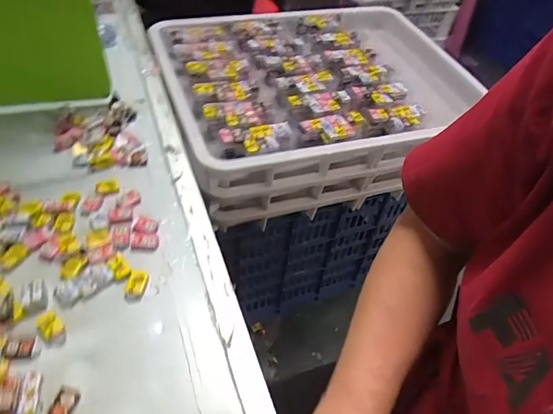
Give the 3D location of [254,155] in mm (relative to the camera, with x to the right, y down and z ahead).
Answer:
(-35, -80, 648)

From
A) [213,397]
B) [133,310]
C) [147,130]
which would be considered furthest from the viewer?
[147,130]

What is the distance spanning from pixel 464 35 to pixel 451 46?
0.109 metres

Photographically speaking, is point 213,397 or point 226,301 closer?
point 213,397

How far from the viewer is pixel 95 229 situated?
448 mm

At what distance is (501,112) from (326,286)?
958 mm

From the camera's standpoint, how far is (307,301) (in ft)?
3.878

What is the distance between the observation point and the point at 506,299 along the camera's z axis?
0.814 ft

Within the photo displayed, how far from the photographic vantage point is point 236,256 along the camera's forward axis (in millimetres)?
881

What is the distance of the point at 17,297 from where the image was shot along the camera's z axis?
38.9cm

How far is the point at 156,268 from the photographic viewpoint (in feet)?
1.402

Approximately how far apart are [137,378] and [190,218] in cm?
18.4

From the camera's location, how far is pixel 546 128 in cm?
22.1

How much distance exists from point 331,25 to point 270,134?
1.621ft

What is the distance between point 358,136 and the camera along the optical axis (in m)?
0.745

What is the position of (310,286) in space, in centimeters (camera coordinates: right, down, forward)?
(9.4, 22.0, 114.7)

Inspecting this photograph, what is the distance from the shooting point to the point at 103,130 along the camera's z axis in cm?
57.3

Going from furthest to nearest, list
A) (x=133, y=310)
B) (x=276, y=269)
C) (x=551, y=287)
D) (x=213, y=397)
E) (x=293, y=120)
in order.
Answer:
(x=276, y=269), (x=293, y=120), (x=133, y=310), (x=213, y=397), (x=551, y=287)

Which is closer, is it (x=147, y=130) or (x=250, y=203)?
(x=147, y=130)

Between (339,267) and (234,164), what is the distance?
61.1 cm

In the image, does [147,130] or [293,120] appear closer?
[147,130]

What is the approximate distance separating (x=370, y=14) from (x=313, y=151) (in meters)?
0.702

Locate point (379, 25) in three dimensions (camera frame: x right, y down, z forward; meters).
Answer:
(0.296, -0.523, 1.192)
